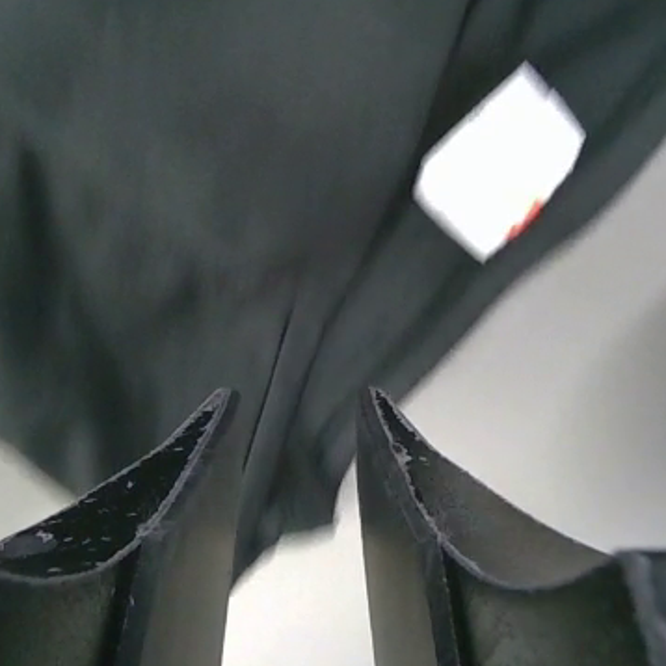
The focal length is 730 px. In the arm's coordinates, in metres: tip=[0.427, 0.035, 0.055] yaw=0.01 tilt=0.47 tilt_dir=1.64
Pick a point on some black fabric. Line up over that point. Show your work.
Black fabric: pixel (82, 121)
Spot straight below the gripper: (304, 327)
Gap right in the image ≈ -0.049 m
Gap up in the image ≈ 0.050 m
Image right, in the arm's axes = (cos(yaw), sin(yaw)) = (cos(0.01), sin(0.01)) = (1.000, 0.010)
Image up, in the arm's axes = (-sin(yaw), cos(yaw)) = (-0.010, 1.000)
Move = gap right × image right + gap up × image up = -0.049 × (1.000, 0.010) + 0.050 × (-0.010, 1.000) = (-0.050, 0.050) m
Goal = tip + move = (0.427, 0.035) + (-0.050, 0.050) = (0.377, 0.085) m
Length of the move = √((-0.050)² + 0.050²) = 0.071 m
Lined up already (within 0.02 m)? 0.071 ≥ 0.02, so no
